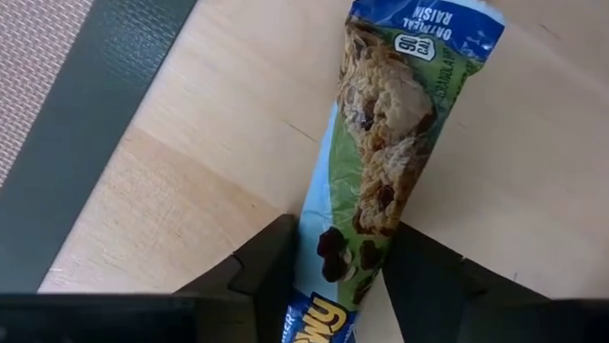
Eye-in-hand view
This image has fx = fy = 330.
> The spot at (396, 310) vs the spot at (530, 191): is the first one nearer the camera?
yes
> Tell me the distance from the viewpoint to the spot at (103, 236). Measure in centimeters. Round it.
approximately 12 cm
> Can you tell if the spot at (141, 322) is closer to the camera than the spot at (225, 111)?
yes
> What's the camera's distance to the spot at (602, 174)? Measure in centimeters. Round it.
approximately 12 cm
> Report the depth value at the spot at (363, 239). Measure in centimeters. Round it.
approximately 8 cm
> What is the true 3D distance from the spot at (602, 174) to the spot at (141, 322)? Measure in centimeters. Round it.
approximately 16 cm
> distance the spot at (530, 191) and the spot at (363, 239)
Measure in centimeters. Round it.
approximately 8 cm
